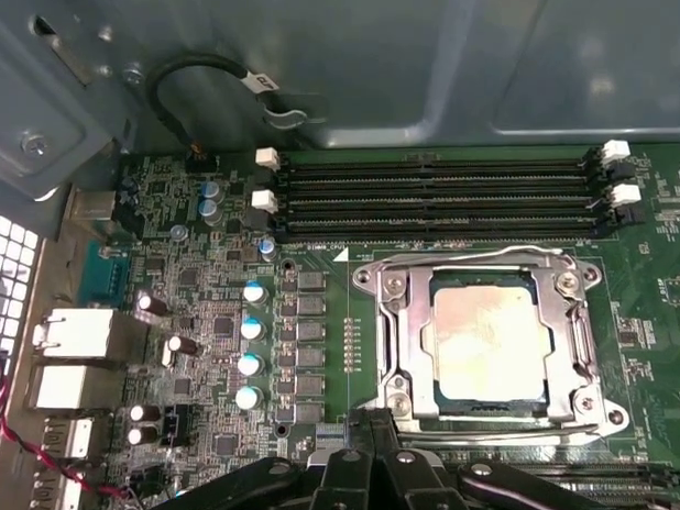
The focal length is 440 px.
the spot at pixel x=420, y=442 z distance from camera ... 160 mm
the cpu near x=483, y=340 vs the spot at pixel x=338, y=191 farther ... the spot at pixel x=338, y=191
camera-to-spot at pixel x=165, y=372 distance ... 175 mm
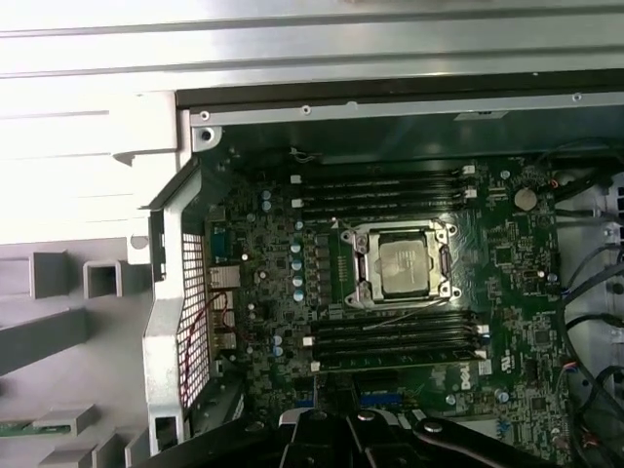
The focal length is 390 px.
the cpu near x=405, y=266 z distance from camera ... 330 mm
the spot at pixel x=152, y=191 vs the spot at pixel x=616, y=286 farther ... the spot at pixel x=616, y=286
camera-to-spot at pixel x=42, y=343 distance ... 290 mm
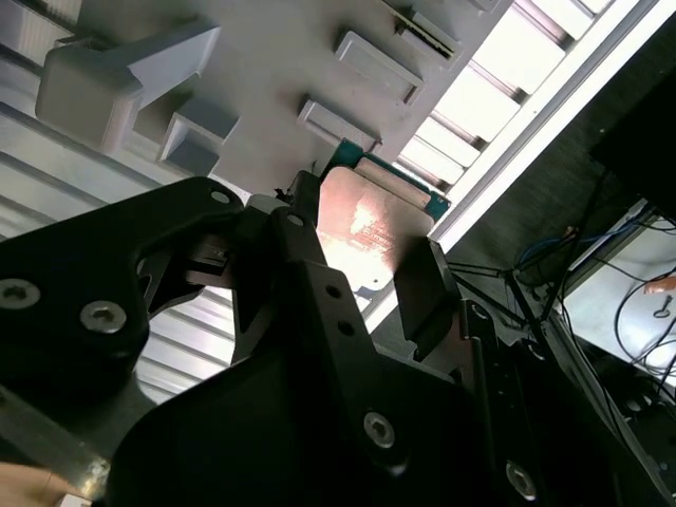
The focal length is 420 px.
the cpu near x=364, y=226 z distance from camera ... 149 mm
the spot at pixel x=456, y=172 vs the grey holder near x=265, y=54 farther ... the spot at pixel x=456, y=172
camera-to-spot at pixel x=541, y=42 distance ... 262 mm
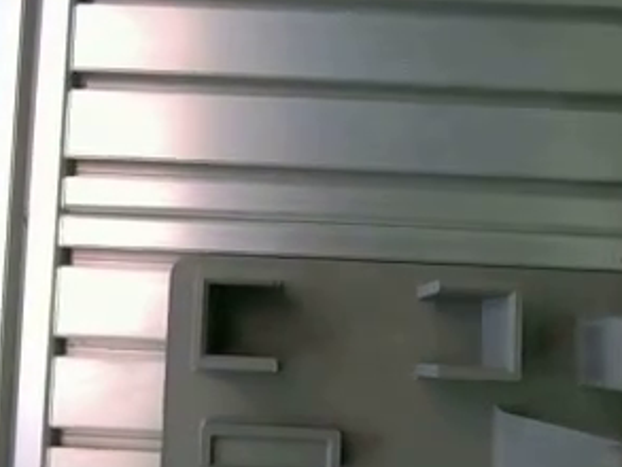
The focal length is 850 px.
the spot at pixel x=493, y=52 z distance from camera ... 390 mm
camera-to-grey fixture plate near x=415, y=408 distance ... 361 mm
